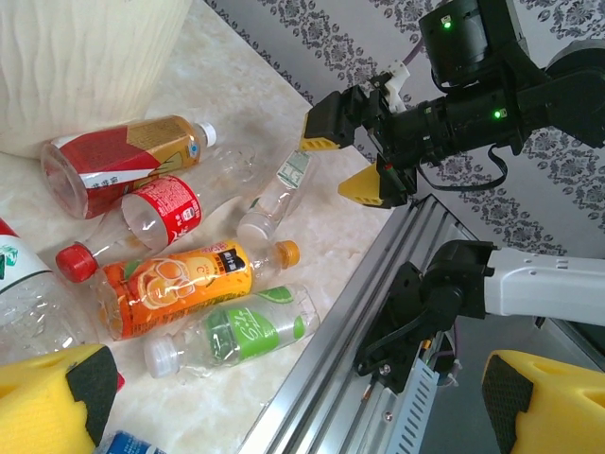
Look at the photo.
Along the tool axis, the red label located at column 173, row 199 sits beyond the tool tip by 25.6 cm.
Compared with the fingertips, the orange-label bottle located at column 158, row 290 sits off to the side by 11.3 cm left.
To line the gripper up with the red label located at column 173, row 199, it needs to move 11.8 cm left.
The approach-axis offset between the TCP and the orange-label bottle located at column 158, row 290 is 17.7 cm.
